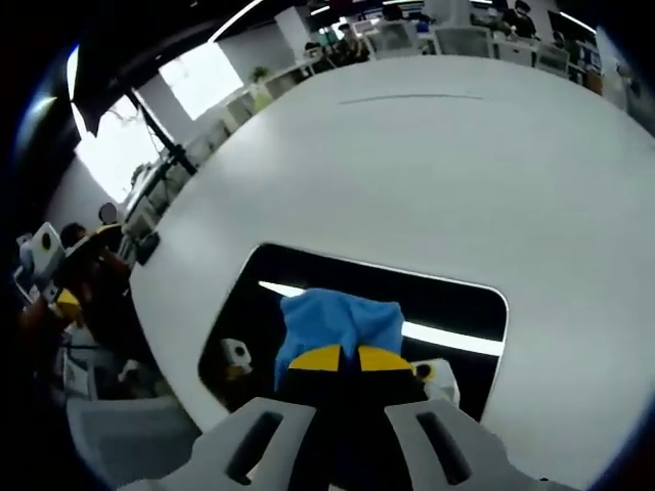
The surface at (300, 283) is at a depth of 0.17 m.
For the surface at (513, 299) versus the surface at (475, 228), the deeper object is the surface at (475, 228).
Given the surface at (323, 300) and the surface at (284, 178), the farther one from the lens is the surface at (284, 178).
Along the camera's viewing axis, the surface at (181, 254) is 0.29 m out.
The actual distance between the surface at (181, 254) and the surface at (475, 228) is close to 0.40 m.
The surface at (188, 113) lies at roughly 3.02 m from the camera.
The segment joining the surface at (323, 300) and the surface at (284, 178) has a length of 0.21 m.
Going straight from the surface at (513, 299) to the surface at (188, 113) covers 5.25 m.
